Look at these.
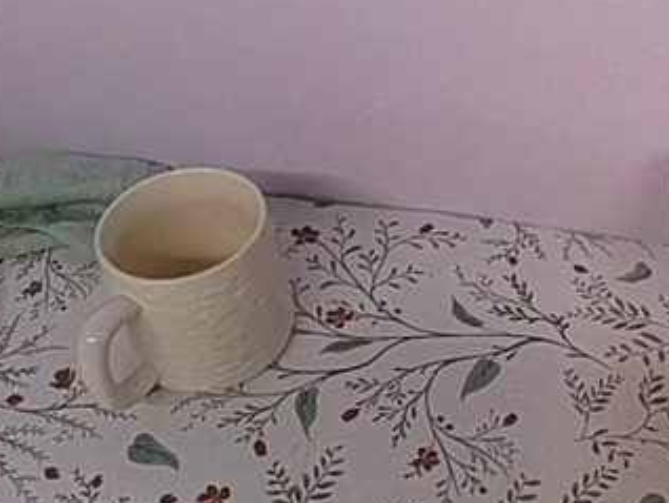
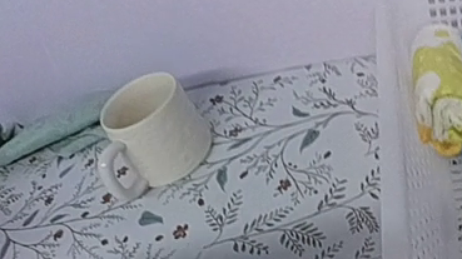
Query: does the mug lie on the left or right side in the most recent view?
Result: Left
